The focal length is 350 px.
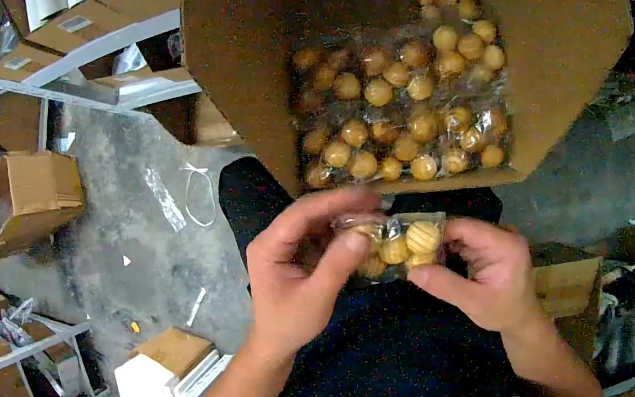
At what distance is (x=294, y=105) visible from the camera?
0.297 metres

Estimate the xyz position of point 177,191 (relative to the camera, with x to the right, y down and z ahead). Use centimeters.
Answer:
(-50.0, -2.2, 116.4)

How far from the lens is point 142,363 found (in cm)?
89.0

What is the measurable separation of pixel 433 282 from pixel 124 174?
125.6 centimetres

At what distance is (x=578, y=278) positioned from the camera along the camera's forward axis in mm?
680

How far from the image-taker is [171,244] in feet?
3.765

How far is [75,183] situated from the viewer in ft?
3.954

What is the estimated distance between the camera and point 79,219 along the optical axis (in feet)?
3.844

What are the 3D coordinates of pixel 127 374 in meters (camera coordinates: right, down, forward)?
(-0.607, 0.547, 0.867)

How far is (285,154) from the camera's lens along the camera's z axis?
300 mm

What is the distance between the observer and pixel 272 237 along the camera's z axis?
0.730ft

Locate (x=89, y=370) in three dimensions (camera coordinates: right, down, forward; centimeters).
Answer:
(-109.5, 80.8, 122.5)

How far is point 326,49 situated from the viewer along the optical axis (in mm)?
288

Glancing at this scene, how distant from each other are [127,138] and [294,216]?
1223mm
